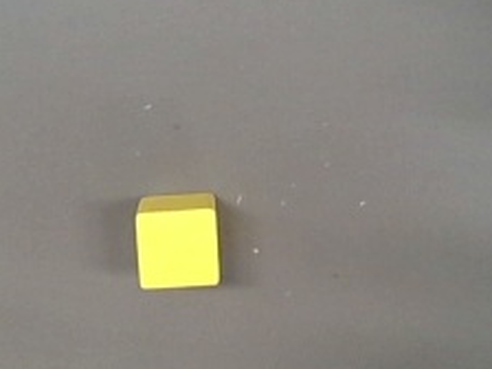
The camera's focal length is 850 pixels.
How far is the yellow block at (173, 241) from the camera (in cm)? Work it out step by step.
Real size ≈ 4.9 cm
Edges: (136, 243), (215, 239)
Size in pixels = √((215 − 136)² + (243 − 239)²) = 79 px
Distance = focal length × real size / size in pixels = 850 × 4.9 / 79 = 52.7 cm
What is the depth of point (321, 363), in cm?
58.5
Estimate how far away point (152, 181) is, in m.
0.572
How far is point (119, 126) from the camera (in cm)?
56.7
